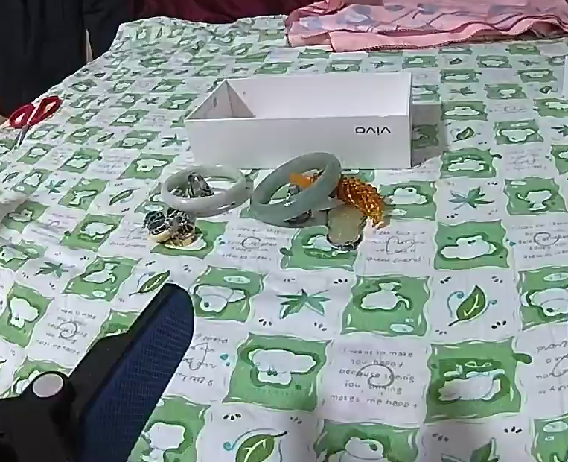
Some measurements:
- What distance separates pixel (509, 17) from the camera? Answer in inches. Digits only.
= 22.1
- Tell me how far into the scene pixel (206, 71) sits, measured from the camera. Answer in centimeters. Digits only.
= 59.5
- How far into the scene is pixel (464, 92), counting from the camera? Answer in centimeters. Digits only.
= 43.1
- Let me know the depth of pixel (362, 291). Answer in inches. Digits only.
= 9.9
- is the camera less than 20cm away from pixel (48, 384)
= yes
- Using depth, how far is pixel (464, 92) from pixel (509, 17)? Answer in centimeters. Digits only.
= 25.7
